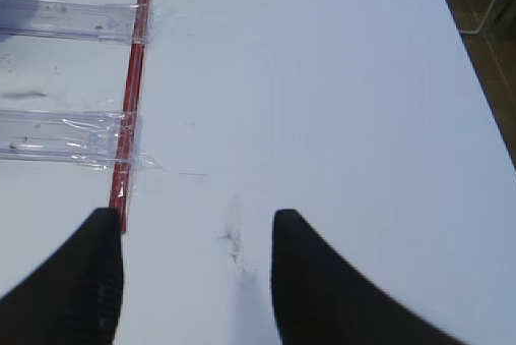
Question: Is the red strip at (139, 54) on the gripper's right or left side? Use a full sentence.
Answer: To reach the red strip at (139, 54), the hand has to go left.

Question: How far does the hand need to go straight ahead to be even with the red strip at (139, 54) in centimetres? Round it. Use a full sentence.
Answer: The fingertips would draw level with the red strip at (139, 54) after a forward move of 27 centimeters.

